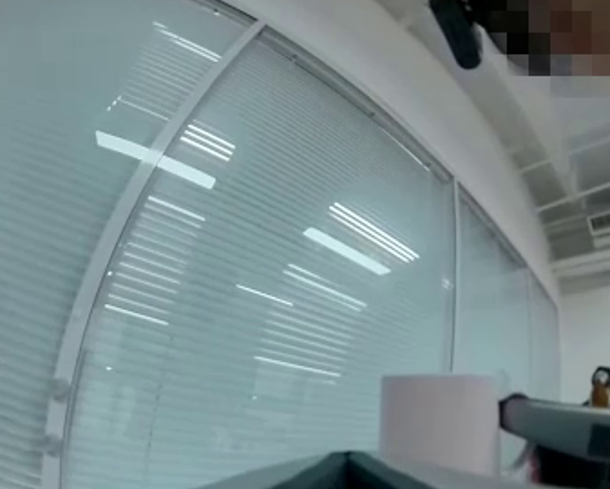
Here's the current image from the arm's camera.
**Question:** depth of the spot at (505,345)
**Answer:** around 131.2 cm

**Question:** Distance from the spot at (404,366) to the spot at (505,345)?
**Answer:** around 99.6 cm

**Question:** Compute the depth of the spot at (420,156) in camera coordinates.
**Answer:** around 135.0 cm

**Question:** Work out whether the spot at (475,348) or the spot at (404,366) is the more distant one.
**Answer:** the spot at (475,348)

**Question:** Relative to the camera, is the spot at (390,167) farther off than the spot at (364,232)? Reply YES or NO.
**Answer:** YES

